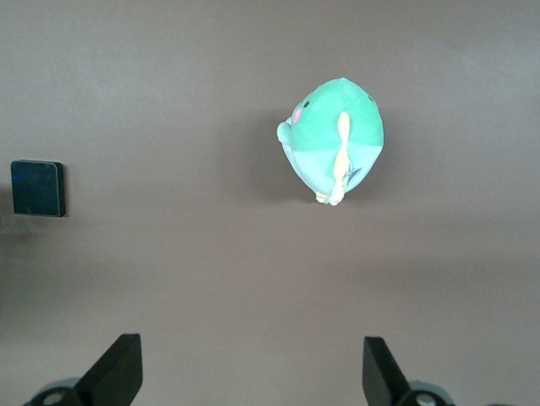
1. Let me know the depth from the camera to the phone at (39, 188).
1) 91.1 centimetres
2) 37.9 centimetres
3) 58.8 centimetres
3
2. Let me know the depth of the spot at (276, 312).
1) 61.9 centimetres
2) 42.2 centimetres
1
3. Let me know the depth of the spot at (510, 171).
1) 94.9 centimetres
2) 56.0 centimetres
2
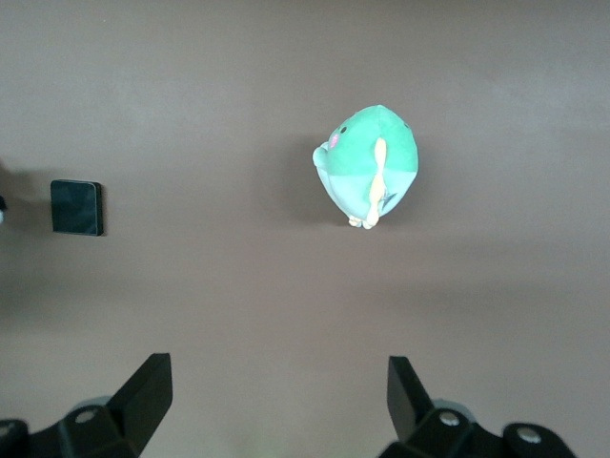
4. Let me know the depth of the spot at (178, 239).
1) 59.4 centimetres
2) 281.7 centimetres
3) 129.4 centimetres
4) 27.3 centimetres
1
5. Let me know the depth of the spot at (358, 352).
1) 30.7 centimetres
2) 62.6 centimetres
2
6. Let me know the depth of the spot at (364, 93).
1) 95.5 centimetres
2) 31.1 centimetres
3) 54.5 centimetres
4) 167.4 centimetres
3
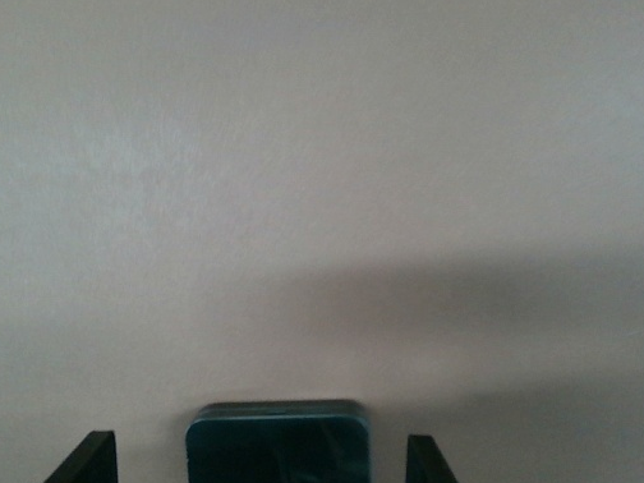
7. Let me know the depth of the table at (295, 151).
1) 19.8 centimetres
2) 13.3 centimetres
1
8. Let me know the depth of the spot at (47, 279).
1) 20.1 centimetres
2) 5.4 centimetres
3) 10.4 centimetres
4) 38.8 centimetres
1
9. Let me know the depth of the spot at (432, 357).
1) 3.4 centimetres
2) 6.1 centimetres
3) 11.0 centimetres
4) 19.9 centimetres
4
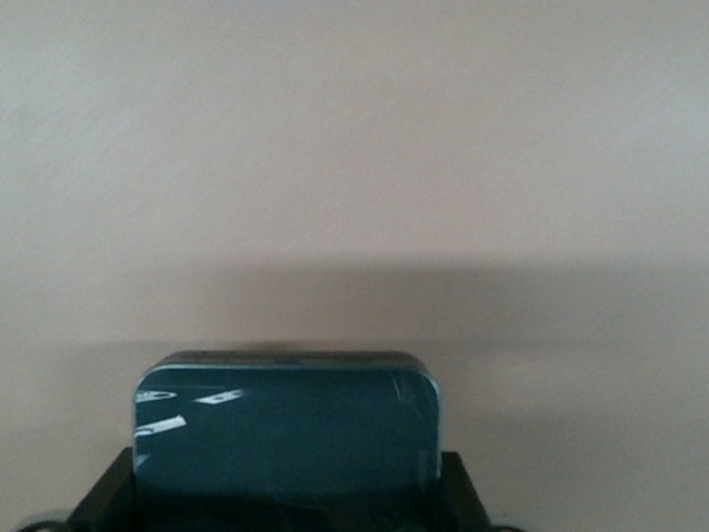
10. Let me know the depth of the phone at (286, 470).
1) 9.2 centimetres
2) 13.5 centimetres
2
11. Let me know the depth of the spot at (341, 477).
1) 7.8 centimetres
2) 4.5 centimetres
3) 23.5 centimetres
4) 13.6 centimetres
4
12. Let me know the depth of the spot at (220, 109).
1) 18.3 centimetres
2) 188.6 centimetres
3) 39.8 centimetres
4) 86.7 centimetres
1
